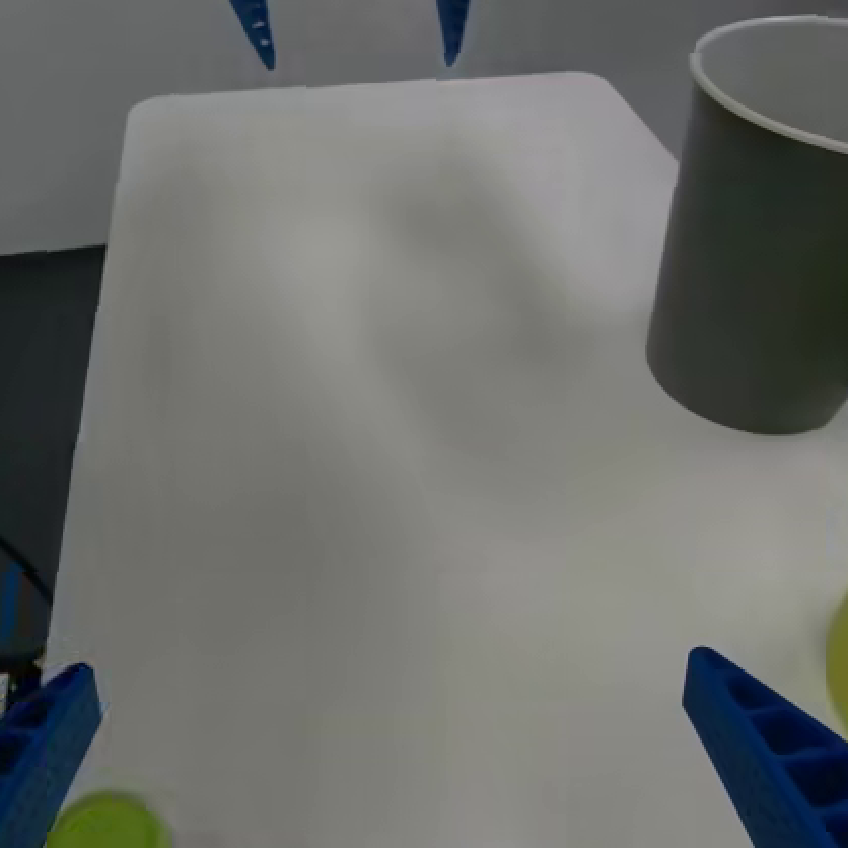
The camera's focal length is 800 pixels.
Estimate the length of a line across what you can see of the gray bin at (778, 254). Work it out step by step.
True size: about 28.6 cm
Edges: (768, 19), (768, 433)
Size in pixels = 433 - 19 = 414 px
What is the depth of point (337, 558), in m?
0.51
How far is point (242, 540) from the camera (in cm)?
51.4
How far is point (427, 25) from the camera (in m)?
1.78
